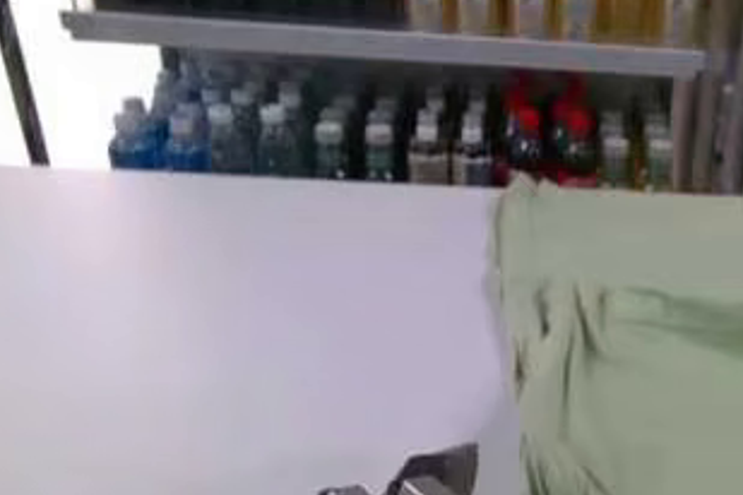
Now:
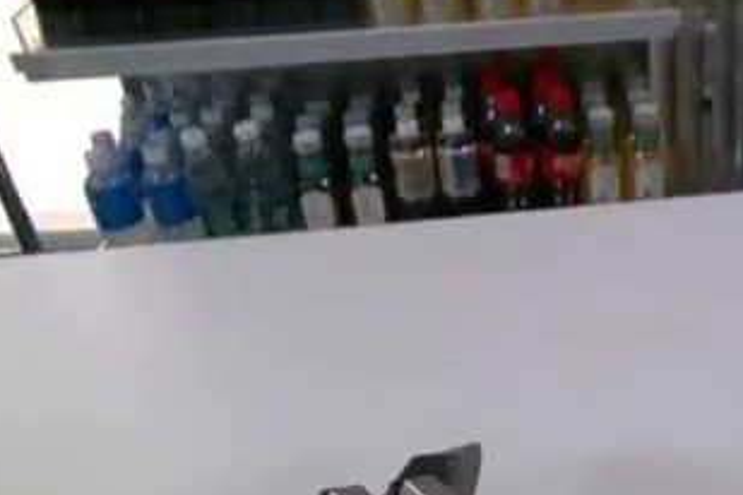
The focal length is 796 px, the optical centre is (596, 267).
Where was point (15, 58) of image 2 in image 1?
[64, 15]
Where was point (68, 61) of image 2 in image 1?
[113, 24]
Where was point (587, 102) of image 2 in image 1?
[605, 130]
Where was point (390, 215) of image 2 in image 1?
hidden
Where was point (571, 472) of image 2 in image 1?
[507, 400]
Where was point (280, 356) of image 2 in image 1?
[253, 272]
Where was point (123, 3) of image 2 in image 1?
out of view
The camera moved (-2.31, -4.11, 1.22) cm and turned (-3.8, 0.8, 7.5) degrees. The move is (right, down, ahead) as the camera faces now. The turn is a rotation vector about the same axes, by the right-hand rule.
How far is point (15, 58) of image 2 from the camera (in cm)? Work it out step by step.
Same point in image 1: (64, 15)
Lens distortion: too large to triangulate
Estimated depth: about 102.0 cm
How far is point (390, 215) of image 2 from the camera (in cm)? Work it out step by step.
Same point in image 1: hidden, so can't triangulate
Estimated depth: about 121.3 cm
